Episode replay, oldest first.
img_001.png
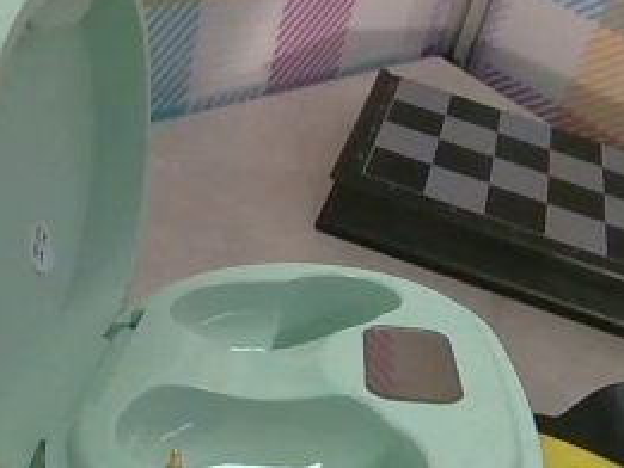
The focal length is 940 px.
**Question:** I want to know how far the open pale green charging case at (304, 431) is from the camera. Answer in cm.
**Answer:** 7.9

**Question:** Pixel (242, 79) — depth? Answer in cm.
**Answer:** 75.4

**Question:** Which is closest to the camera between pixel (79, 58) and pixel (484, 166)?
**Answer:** pixel (79, 58)

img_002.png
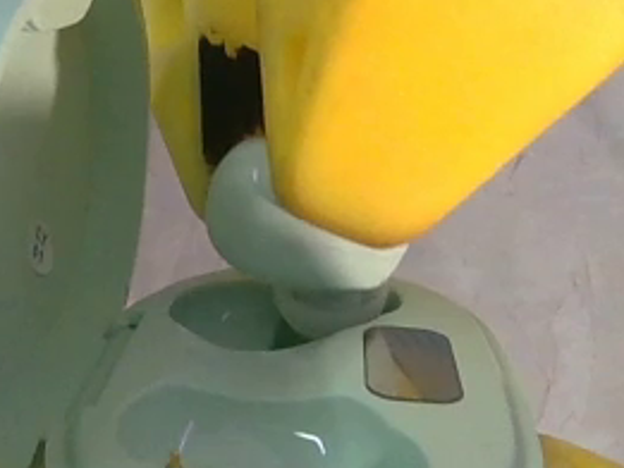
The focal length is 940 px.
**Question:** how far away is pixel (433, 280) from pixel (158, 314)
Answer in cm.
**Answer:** 29.5

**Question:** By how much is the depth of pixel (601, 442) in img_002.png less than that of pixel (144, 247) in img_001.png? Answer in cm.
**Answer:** 22.1

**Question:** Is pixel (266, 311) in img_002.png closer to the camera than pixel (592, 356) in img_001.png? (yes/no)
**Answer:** yes

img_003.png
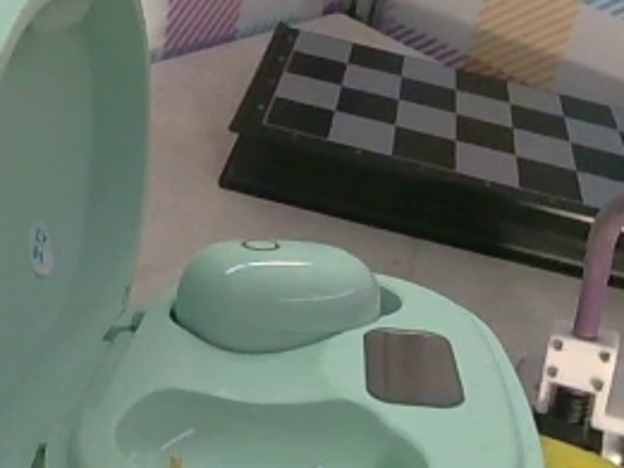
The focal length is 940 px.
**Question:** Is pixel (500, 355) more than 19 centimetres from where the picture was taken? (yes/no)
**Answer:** no

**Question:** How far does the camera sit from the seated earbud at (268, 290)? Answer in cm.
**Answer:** 9.1

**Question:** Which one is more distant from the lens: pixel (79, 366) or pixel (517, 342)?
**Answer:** pixel (517, 342)

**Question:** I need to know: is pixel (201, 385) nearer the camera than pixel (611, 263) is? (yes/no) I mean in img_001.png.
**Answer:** yes

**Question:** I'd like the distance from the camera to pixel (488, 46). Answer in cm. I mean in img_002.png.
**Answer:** 7.9

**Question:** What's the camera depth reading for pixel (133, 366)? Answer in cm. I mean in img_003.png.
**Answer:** 8.4

